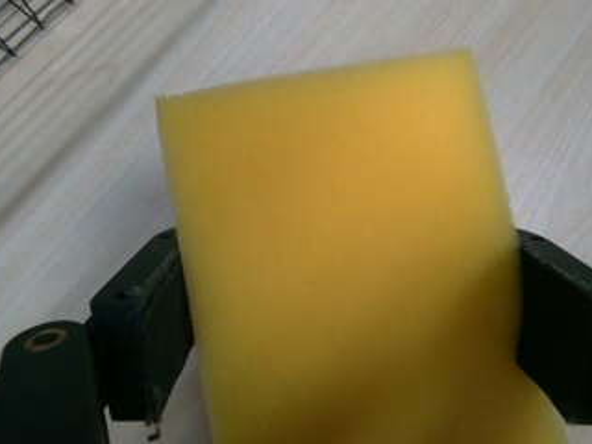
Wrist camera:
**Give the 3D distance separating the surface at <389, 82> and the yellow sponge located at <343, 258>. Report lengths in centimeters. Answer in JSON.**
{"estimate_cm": 3.6}

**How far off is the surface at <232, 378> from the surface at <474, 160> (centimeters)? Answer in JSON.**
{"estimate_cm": 6.5}

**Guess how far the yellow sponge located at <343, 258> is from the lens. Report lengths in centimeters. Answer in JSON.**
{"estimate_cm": 7.6}

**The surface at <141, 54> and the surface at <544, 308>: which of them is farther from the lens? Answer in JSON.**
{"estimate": "surface at <141, 54>"}

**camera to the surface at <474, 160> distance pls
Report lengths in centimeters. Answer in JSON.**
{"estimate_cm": 8.1}

